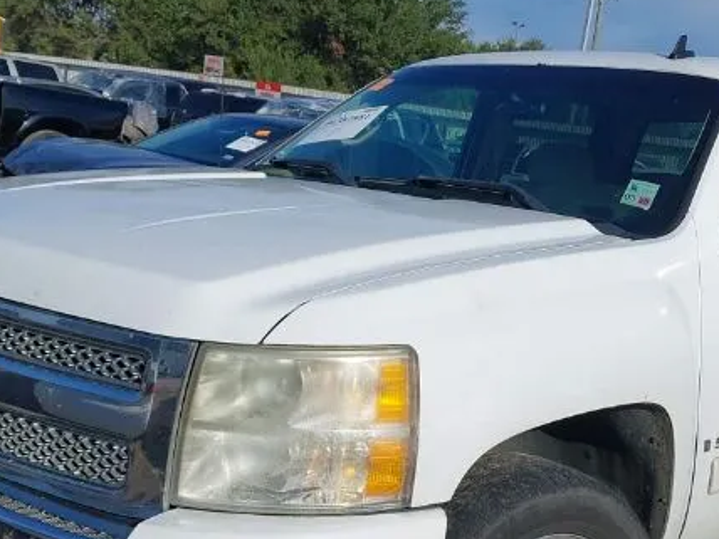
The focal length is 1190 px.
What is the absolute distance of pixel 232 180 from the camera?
3.67m

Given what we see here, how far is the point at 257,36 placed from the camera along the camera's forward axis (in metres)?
50.9

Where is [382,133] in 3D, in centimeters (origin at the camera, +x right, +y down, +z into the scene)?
(8, -46, 401)

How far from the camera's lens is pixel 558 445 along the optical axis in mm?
2970

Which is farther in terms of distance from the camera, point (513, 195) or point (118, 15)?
point (118, 15)

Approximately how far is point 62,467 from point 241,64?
162 feet

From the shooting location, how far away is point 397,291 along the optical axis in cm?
238

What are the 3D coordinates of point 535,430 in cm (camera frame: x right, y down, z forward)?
(41, 38, 276)

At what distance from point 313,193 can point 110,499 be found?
1320 mm

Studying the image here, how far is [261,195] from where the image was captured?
3300mm

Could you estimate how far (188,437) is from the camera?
2.23m

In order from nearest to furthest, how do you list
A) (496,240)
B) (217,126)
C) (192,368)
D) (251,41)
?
(192,368)
(496,240)
(217,126)
(251,41)

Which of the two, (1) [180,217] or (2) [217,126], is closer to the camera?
(1) [180,217]

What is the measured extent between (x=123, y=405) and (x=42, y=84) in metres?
13.2

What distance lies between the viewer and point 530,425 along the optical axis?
2.52 m

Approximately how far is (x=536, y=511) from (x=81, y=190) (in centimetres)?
152

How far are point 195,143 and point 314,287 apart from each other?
6.93m

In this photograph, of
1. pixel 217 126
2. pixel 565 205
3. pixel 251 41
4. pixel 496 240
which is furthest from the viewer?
pixel 251 41

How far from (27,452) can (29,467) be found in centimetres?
3

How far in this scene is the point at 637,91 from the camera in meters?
3.60

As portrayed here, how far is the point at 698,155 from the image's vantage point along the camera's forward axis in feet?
10.8

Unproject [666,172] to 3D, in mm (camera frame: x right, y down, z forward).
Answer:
(860, -273, 3303)

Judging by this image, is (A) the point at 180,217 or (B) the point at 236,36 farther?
(B) the point at 236,36
